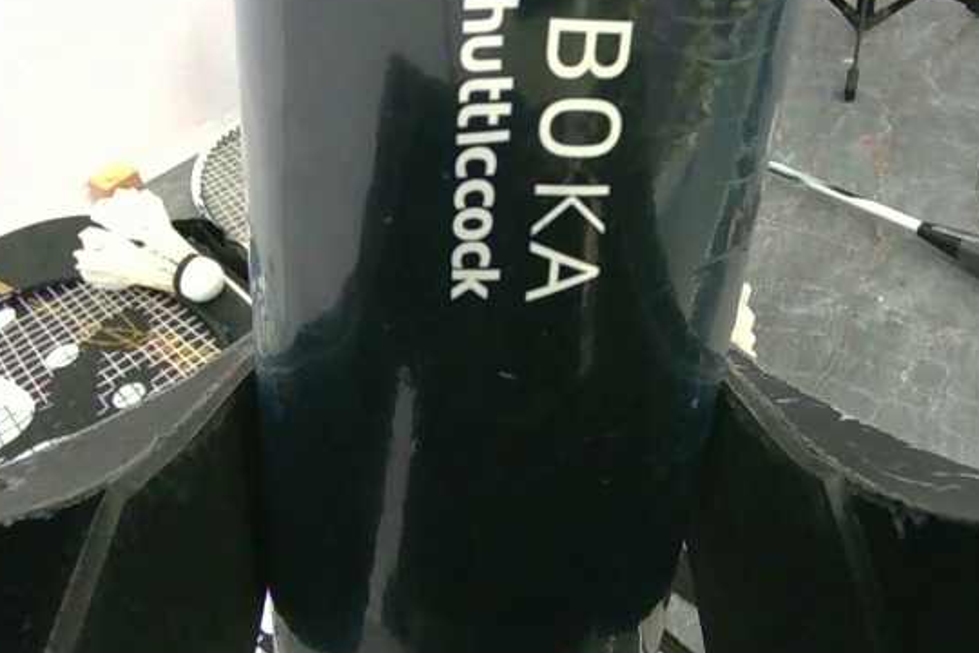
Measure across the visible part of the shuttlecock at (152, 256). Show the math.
Physical size: about 5.3 cm
Edges: (148, 287), (161, 203)
Size in the image = sqrt((161 - 148)^2 + (287 - 203)^2) = 85 px
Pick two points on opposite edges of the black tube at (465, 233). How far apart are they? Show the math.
Physical size: about 5.7 cm
Edges: (252, 233), (749, 233)
Size in the image = 749 - 252 = 497 px
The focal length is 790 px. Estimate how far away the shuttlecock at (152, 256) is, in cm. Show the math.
Depth = focal length * physical size / size in the image = 790 * 5.3 / 85 = 49.3 cm
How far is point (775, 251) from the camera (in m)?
0.465
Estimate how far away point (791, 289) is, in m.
0.440
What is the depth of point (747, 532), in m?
0.104
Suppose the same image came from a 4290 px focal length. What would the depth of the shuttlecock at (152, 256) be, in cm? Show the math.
Depth = focal length * physical size / size in the image = 4290 * 5.3 / 85 = 267.5 cm
